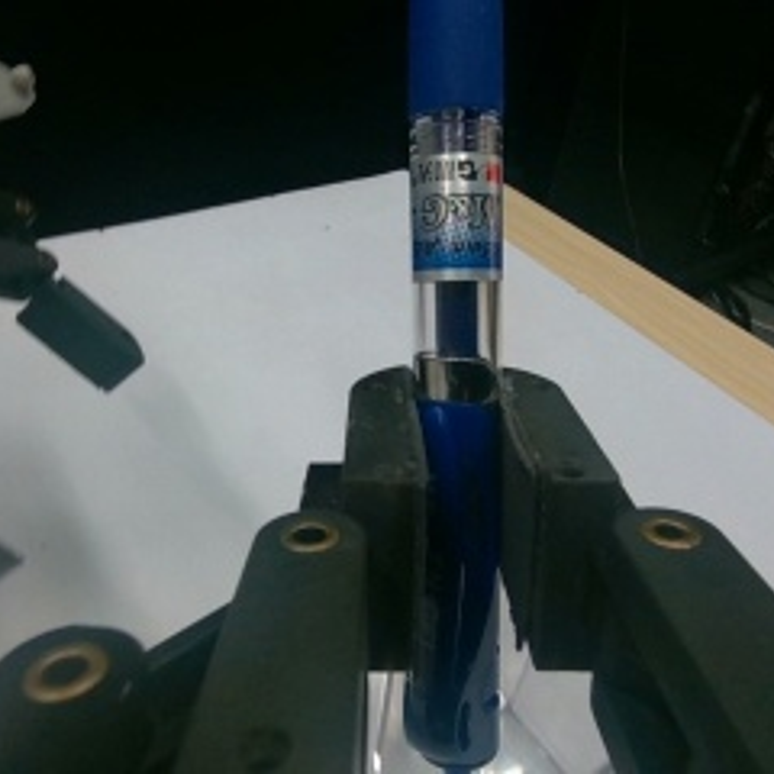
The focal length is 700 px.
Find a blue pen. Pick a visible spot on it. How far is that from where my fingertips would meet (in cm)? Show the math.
Where the fingertips would meet: pixel (444, 427), depth ≈ 11.2 cm
Blue pen: pixel (453, 53), depth ≈ 9.0 cm
Ahead = object depth - fingertip depth = 9.0 - 11.2 = -2.2 cm
Right of the fingertips ≈ -0.1 cm
Down from the fingertips ≈ -4.9 cm
Straight-line distance = sqrt(ahead^2 + right^2 + down^2) = sqrt((-2.2)^2 + (-0.1)^2 + (-4.9)^2) = 5.4 cm
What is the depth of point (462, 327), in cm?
9.3
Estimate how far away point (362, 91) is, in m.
0.714
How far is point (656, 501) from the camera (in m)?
0.314
